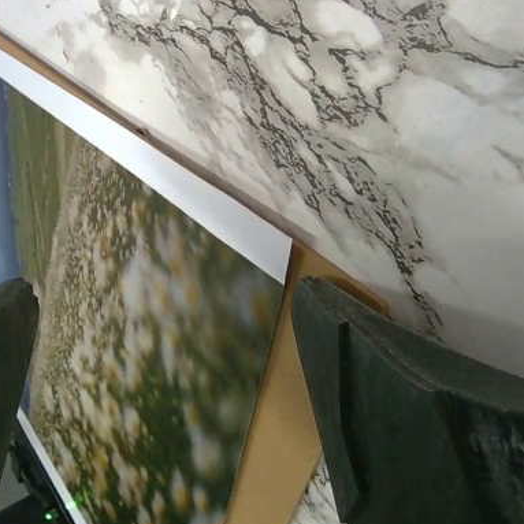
Query: What is the lateral distance, with direction, from the gripper tips to the brown backing board located at (282, 449) (inches)?
Result: Right by 1.5in.
